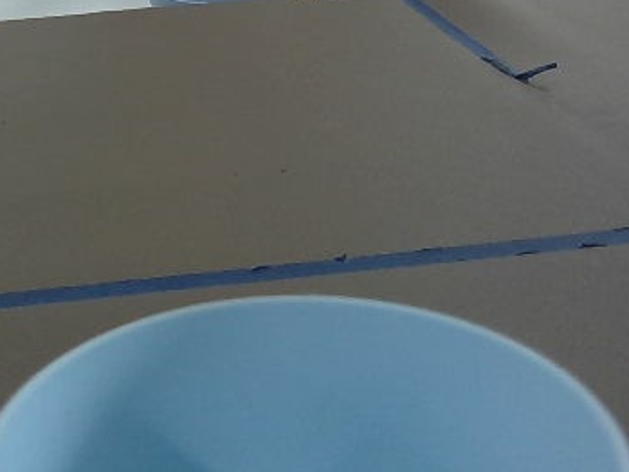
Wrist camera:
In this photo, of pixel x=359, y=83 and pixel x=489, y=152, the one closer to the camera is pixel x=489, y=152.
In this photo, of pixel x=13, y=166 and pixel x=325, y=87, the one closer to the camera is pixel x=13, y=166.
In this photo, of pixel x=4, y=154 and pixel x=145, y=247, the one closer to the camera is pixel x=145, y=247.
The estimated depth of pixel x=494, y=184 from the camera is 36 cm.
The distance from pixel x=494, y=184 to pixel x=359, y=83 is 14 cm.
